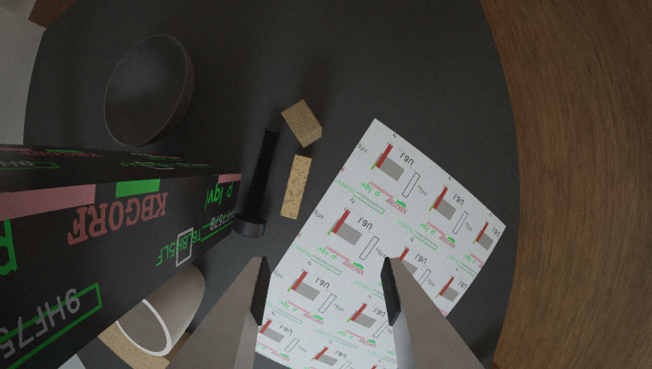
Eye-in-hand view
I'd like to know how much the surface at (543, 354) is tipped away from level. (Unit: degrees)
90
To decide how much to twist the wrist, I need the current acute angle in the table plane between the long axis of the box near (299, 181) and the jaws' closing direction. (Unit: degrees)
75
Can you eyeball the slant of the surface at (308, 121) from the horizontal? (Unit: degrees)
0
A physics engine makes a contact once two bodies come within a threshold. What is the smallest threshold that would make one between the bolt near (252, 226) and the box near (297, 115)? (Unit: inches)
0.4
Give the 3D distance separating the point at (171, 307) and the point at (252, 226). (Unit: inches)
4.0
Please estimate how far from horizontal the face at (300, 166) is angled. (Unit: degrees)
0
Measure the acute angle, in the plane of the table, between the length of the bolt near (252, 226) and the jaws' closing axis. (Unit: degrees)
75
